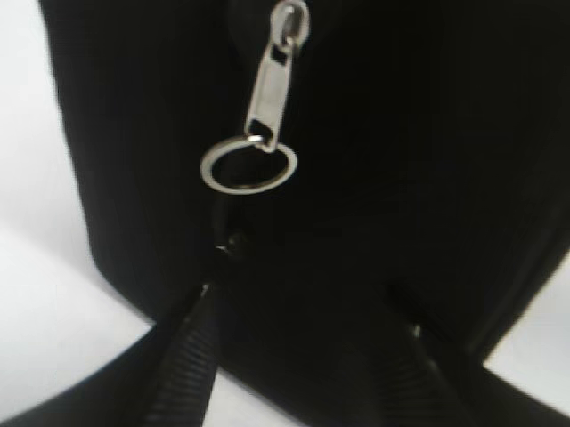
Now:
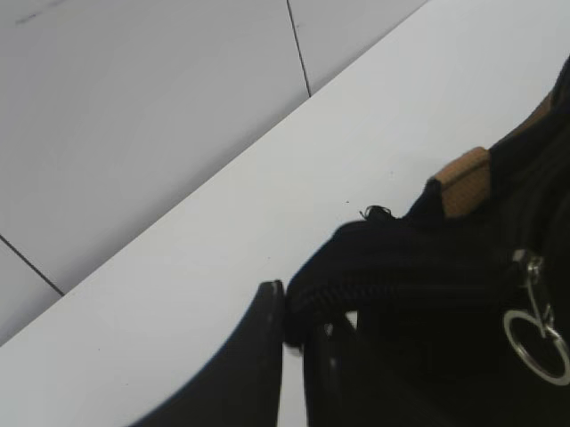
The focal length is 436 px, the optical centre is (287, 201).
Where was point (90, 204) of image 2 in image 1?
out of view
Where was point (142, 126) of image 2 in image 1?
out of view
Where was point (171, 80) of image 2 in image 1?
out of view
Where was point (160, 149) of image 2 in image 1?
out of view
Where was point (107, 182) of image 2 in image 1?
out of view
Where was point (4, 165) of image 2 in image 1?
out of view
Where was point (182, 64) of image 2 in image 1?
out of view
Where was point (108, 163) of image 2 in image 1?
out of view
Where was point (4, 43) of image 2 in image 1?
out of view
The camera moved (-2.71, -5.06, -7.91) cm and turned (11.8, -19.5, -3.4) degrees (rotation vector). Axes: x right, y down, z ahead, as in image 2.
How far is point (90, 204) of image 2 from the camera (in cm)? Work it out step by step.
In image 1: out of view, so can't triangulate
Depth by eye ≈ 38.5 cm
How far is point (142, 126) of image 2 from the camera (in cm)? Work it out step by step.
In image 1: out of view, so can't triangulate
Depth by eye ≈ 39.6 cm
